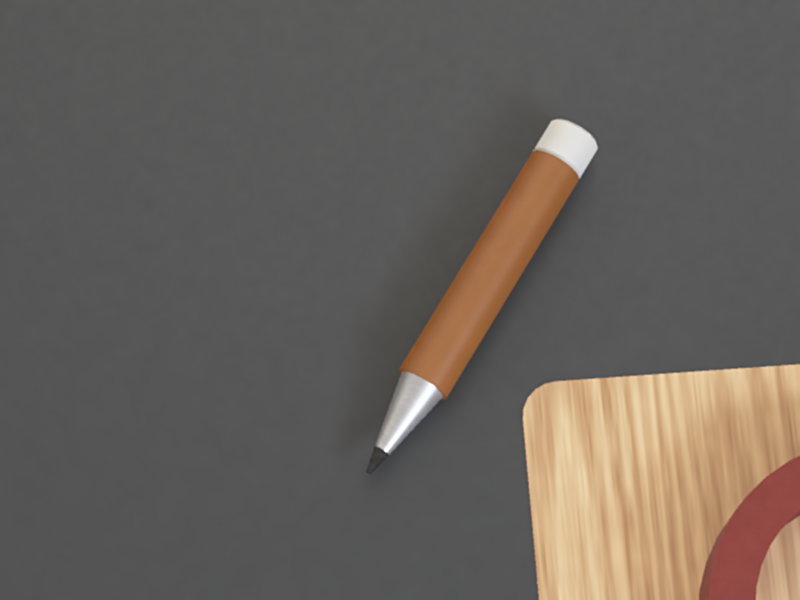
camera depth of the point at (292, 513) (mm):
708
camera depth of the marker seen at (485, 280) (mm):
711
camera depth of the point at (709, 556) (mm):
700
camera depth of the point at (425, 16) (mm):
754
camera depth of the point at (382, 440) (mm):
703
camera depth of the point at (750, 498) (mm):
685
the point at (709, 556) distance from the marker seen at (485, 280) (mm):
110
